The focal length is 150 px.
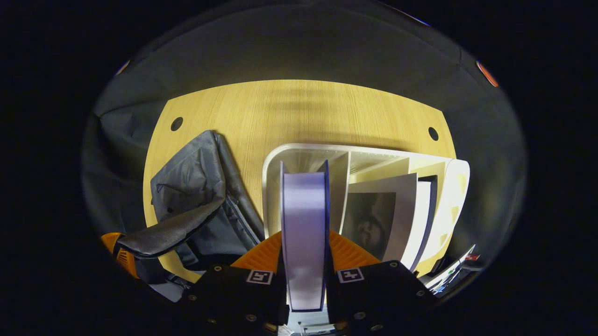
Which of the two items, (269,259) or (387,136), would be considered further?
(387,136)

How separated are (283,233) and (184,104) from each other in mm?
619

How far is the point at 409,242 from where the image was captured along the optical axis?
0.088 meters

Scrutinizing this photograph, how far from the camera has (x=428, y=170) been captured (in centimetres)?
18.2

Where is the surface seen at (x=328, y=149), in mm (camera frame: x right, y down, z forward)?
(30, -27, 152)

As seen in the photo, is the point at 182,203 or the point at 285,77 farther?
the point at 285,77

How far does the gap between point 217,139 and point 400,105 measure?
574mm

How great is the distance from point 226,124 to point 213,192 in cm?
21.9

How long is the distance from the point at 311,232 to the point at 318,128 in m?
0.316

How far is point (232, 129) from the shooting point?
1.217ft

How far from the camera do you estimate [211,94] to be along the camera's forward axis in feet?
1.259

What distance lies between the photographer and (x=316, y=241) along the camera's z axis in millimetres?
106

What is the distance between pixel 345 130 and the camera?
1.184 ft

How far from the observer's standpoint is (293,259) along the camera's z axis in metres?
0.103

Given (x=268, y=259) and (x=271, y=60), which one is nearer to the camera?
(x=268, y=259)

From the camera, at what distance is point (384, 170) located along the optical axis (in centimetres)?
20.9

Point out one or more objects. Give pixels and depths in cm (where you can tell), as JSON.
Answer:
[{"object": "grey schoolbag", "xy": [195, 195], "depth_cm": 30.7}, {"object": "thick blue-covered book", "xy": [304, 224], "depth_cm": 11.0}, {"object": "white bookshelf", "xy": [359, 156]}, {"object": "wooden table", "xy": [304, 107], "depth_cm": 36.9}]

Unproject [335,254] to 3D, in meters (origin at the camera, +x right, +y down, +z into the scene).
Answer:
(0.028, 0.071, 0.095)
